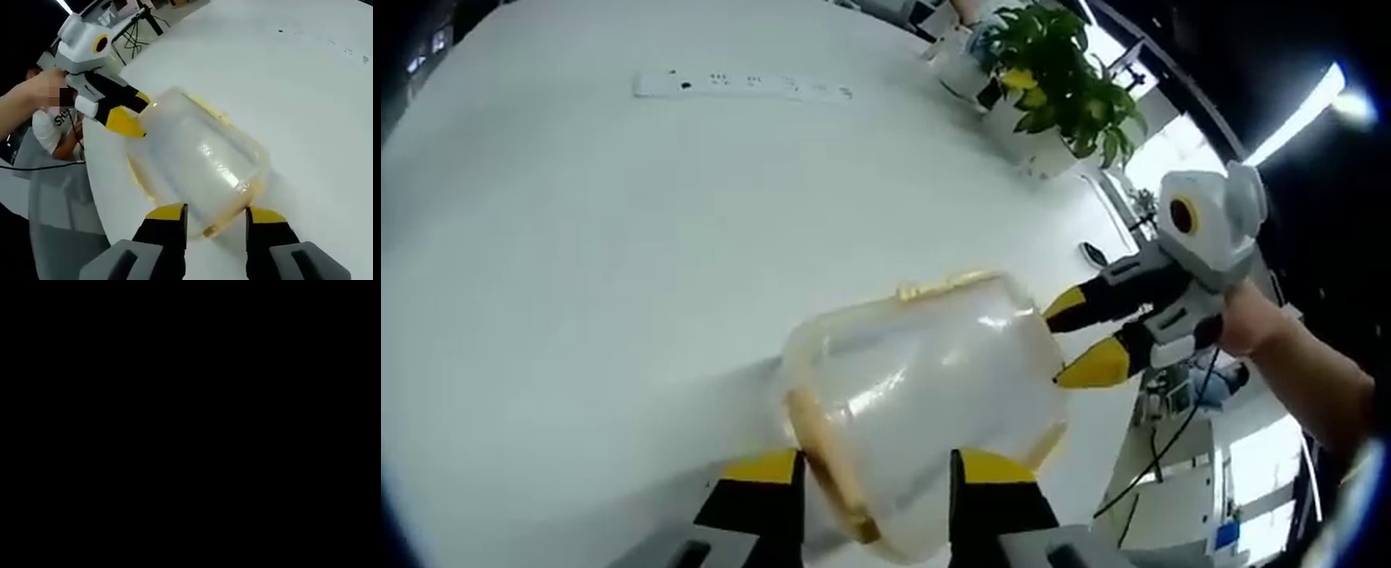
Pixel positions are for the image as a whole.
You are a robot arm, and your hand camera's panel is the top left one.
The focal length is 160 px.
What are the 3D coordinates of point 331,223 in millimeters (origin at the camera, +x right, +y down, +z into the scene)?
(154, 96, 106)

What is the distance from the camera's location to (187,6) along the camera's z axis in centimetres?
330.0

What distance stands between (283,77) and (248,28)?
21.6cm

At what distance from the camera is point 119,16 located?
2.124ft

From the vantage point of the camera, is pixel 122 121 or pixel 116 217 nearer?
pixel 122 121

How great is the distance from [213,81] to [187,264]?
0.30m

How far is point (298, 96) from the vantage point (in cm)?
19.0

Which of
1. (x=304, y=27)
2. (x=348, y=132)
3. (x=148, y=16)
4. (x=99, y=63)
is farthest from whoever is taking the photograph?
(x=148, y=16)

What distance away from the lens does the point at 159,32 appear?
2.444 ft

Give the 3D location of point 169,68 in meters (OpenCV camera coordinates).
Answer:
(-0.049, -0.184, 0.392)

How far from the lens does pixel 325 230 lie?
107mm

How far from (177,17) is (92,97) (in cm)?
399.3

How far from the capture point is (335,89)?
0.521 ft

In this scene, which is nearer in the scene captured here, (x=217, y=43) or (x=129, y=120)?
(x=129, y=120)

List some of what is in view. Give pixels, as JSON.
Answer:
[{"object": "container", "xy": [203, 152]}]

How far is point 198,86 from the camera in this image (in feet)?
0.99

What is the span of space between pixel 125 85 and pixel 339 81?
1.132 feet

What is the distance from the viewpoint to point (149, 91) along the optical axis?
0.39m
